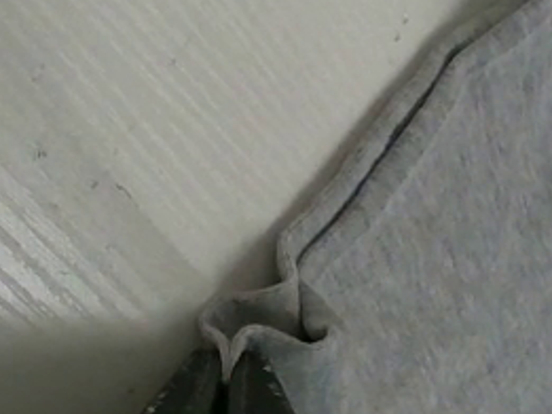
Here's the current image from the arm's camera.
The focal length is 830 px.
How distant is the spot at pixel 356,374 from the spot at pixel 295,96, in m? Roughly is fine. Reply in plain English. The straight-line distance between the spot at pixel 295,96 and the spot at pixel 356,374 is 0.06 m.
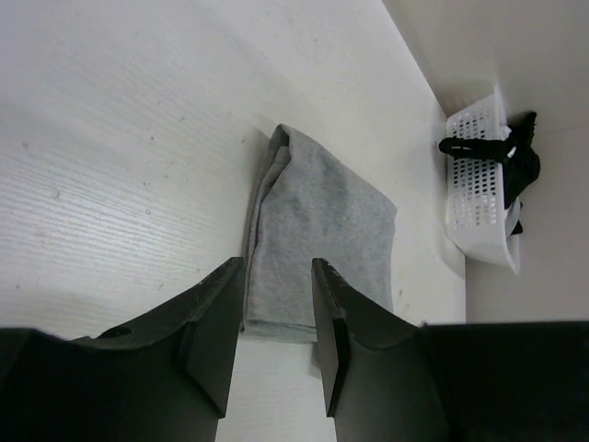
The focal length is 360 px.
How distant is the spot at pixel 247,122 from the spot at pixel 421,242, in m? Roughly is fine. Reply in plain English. The straight-line distance between the spot at pixel 421,242 and the spot at pixel 247,122 is 0.41 m.
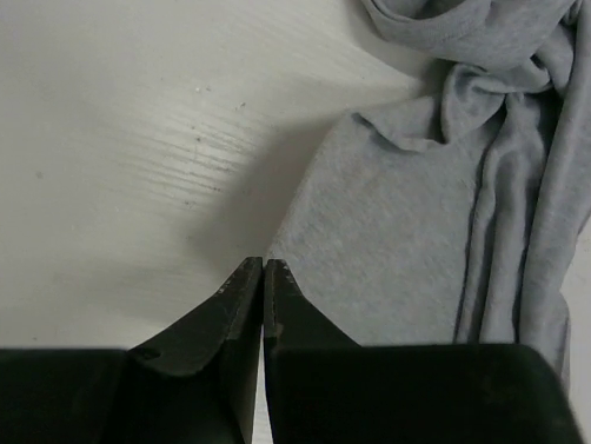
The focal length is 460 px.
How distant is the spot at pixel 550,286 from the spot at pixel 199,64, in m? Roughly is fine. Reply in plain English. The straight-line distance between the spot at pixel 199,64 and the spot at pixel 550,286 is 0.24 m.
